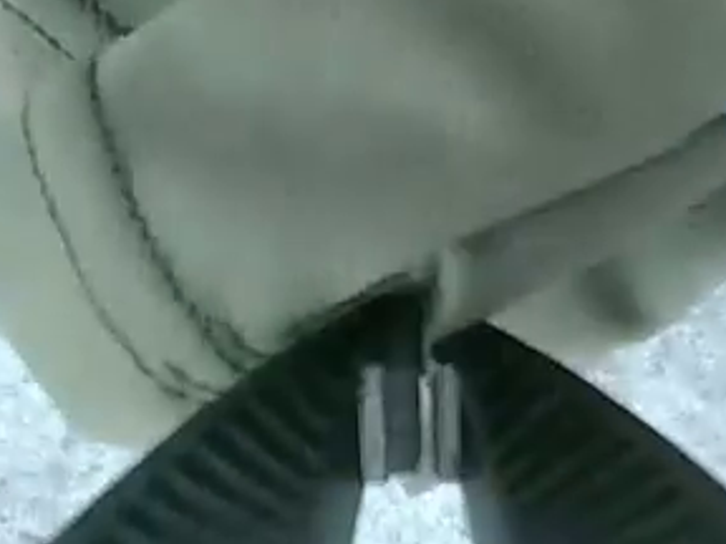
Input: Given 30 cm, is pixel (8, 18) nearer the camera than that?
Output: Yes
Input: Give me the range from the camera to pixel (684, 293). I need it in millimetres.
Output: About 153 mm.
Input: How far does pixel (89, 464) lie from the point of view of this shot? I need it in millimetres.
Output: Estimated at 188 mm.
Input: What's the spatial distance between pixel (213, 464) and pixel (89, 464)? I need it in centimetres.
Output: approx 8.7 cm
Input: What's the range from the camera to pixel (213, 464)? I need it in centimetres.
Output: Close to 10.7 cm.
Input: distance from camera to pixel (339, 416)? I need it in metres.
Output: Pixel (339, 416) sits about 0.116 m away.
